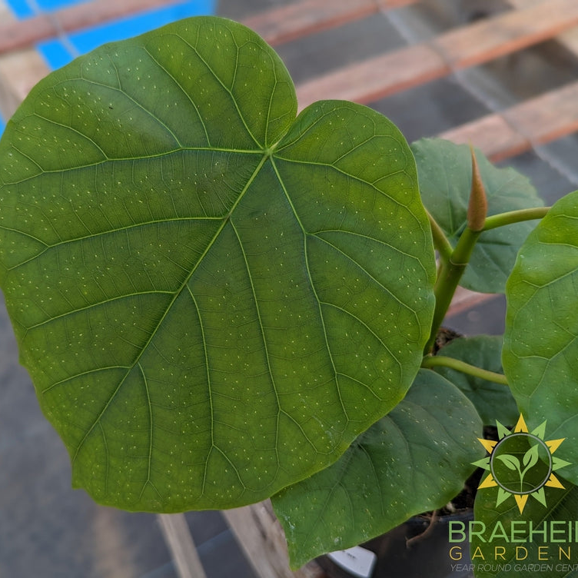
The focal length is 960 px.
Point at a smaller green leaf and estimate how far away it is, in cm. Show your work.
Pixel: (386, 473)
Edge pixels: (289, 545), (473, 408)
Size in pixels = √((473 − 289)² + (545 − 408)²) = 229 px
Real size ≈ 11.3 cm
Depth = focal length × real size ÷ size in pixels = 960 × 11.3 ÷ 229 = 47.4 cm
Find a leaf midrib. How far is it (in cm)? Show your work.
Pixel: (171, 303)
Edge pixels: (71, 460), (267, 154)
Size in pixels = √((267 − 71)² + (460 − 154)²) = 363 px
Real size ≈ 16.5 cm
Depth = focal length × real size ÷ size in pixels = 960 × 16.5 ÷ 363 = 43.6 cm
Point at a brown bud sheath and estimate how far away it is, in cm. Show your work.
Pixel: (476, 198)
Edge pixels: (470, 144), (477, 230)
Size in pixels = √((477 − 470)² + (230 − 144)²) = 86 px
Real size ≈ 4.2 cm
Depth = focal length × real size ÷ size in pixels = 960 × 4.2 ÷ 86 = 46.9 cm
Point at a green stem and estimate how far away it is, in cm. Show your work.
Pixel: (450, 280)
Edge pixels: (424, 353), (469, 230)
Size in pixels = √((469 − 424)² + (353 − 230)²) = 131 px
Real size ≈ 7.0 cm
Depth = focal length × real size ÷ size in pixels = 960 × 7.0 ÷ 131 = 51.3 cm
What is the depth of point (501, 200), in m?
0.58
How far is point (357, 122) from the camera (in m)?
0.43
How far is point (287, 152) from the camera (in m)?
0.45
